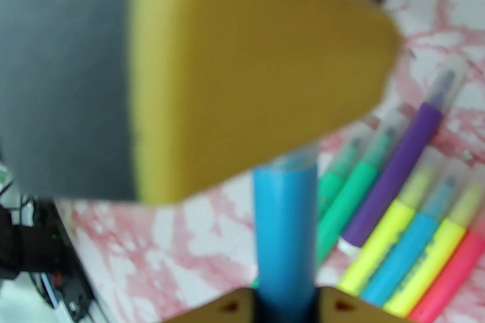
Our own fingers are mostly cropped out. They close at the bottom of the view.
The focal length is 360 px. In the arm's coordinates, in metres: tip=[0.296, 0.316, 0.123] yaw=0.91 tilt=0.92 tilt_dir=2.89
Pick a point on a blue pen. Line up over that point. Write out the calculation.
Blue pen: at (283, 221)
Spot straight below the gripper: (295, 308)
Gap right in the picture ≈ 0.009 m (as if seen from straight overhead; perspective puts the point's pixel left of the landing spot)
Gap up in the picture ≈ 0.024 m
Picture right, in the arm's axes = (cos(yaw), sin(yaw)) = (cos(0.91), sin(0.91)) = (0.614, 0.790)
Picture up, in the arm's axes = (-sin(yaw), cos(yaw)) = (-0.790, 0.614)
Move = gap right × picture right + gap up × picture up = 0.009 × (0.614, 0.790) + 0.024 × (-0.790, 0.614) = (-0.013, 0.022) m
New position = tip + move = (0.296, 0.316) + (-0.013, 0.022) = (0.283, 0.338) m
Distance to move = √((-0.013)² + 0.022²) = 0.026 m
Lined up to begin with (within 0.02 m)? 0.026 ≥ 0.02, so no
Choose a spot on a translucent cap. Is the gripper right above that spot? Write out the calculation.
Translucent cap: at (451, 79)
Spot straight below the gripper: (295, 308)
Gap right in the picture ≈ 0.050 m
Gap up in the picture ≈ 0.110 m
Picture right, in the arm's axes = (cos(yaw), sin(yaw)) = (cos(0.91), sin(0.91)) = (0.614, 0.790)
Picture up, in the arm's axes = (-sin(yaw), cos(yaw)) = (-0.790, 0.614)
Move = gap right × picture right + gap up × picture up = 0.050 × (0.614, 0.790) + 0.110 × (-0.790, 0.614) = (-0.056, 0.107) m
New position = tip + move = (0.296, 0.316) + (-0.056, 0.107) = (0.240, 0.423) m
Distance to move = √((-0.056)² + 0.107²) = 0.121 m
Lined up (within 0.02 m)? 0.121 ≥ 0.02, so no
